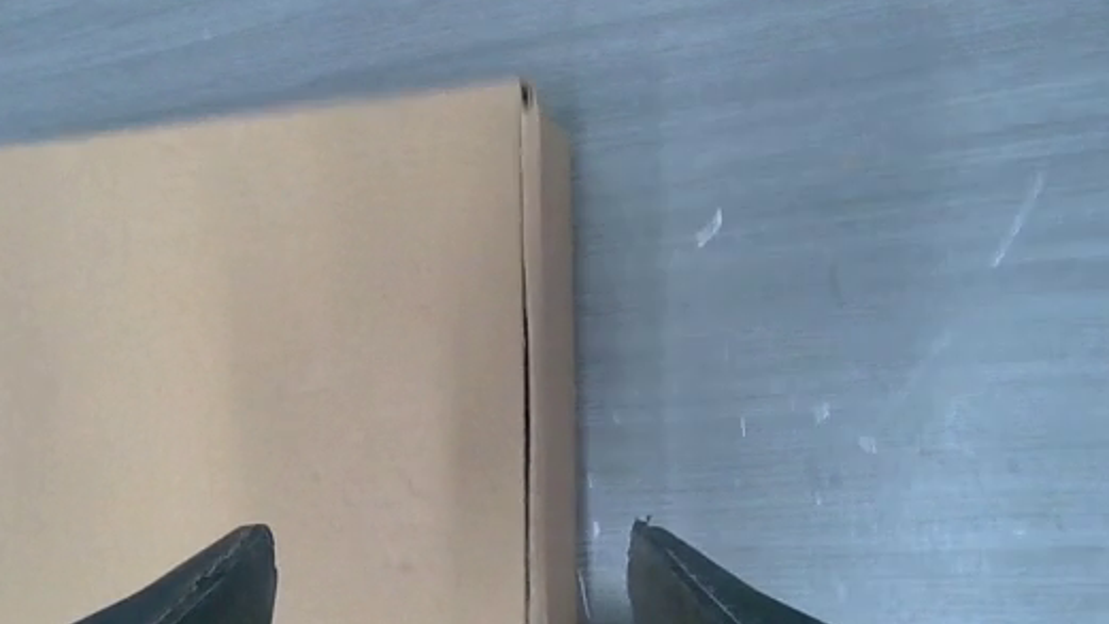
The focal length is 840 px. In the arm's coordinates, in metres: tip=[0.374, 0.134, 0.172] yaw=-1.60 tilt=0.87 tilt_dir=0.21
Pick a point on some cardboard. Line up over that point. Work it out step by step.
Cardboard: pixel (150, 341)
Going straight down, the gripper lands at: (548, 484)
Error right in the image ≈ -0.131 m
Error up in the image ≈ 0.046 m
Image right, in the arm's axes = (cos(yaw), sin(yaw)) = (cos(-1.60), sin(-1.60)) = (-0.029, -1.000)
Image up, in the arm's axes = (-sin(yaw), cos(yaw)) = (1.000, -0.029)
Move = error right · image right + error up · image up = -0.131 · (-0.029, -1.000) + 0.046 · (1.000, -0.029) = (0.050, 0.130) m
New position = tip + move = (0.374, 0.134) + (0.050, 0.130) = (0.424, 0.264) m
Distance to move = √(0.050² + 0.130²) = 0.139 m
Lined up before the move (within 0.02 m)? 0.139 ≥ 0.02, so no
